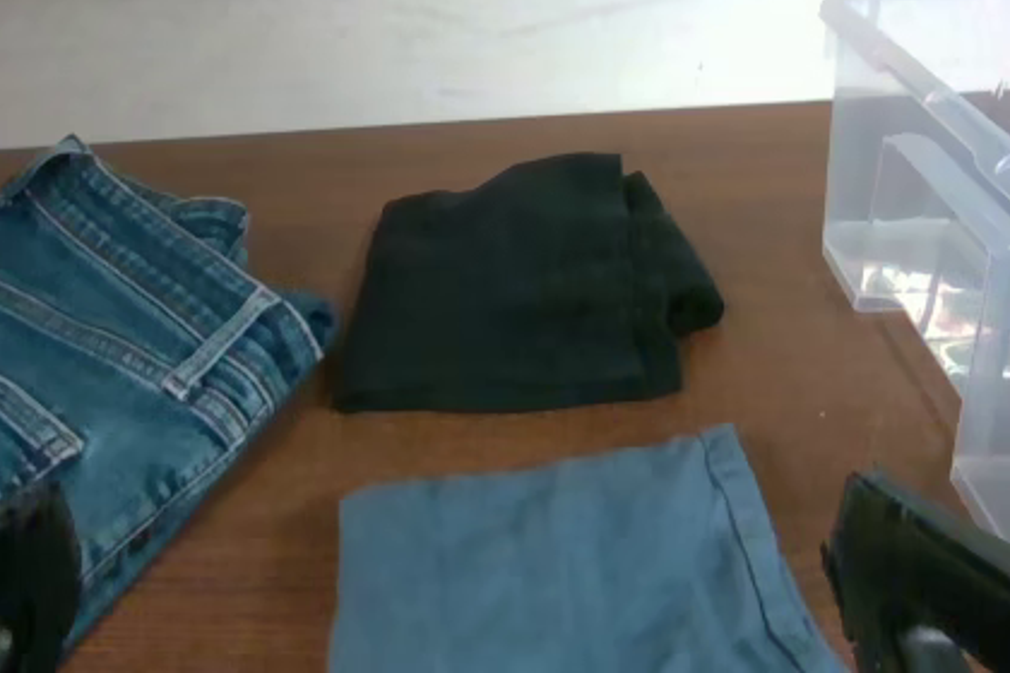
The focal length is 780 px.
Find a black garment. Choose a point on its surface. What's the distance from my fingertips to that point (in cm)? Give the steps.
Where the fingertips would meet: at (455, 519), depth ≈ 9.5 cm
Black garment: at (537, 280), depth ≈ 40.1 cm
Ahead = object depth - fingertip depth = 40.1 - 9.5 = 30.6 cm
Right of the fingertips ≈ 3.9 cm
Down from the fingertips ≈ -1.5 cm
Straight-line distance = √(ahead² + right² + down²) = √(30.6² + 3.9² + (-1.5)²) = 30.9 cm
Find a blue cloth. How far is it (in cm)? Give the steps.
Location: (585, 566)
Edge pixels: (343, 555), (776, 548)
Size in pixels = √((776 - 343)² + (555 - 548)²) = 433 px
Physical size ≈ 13.2 cm
Depth = focal length · physical size / size in pixels = 780 · 13.2 / 433 = 23.8 cm
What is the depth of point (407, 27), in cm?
59.3
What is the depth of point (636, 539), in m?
0.245
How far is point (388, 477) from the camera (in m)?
0.319
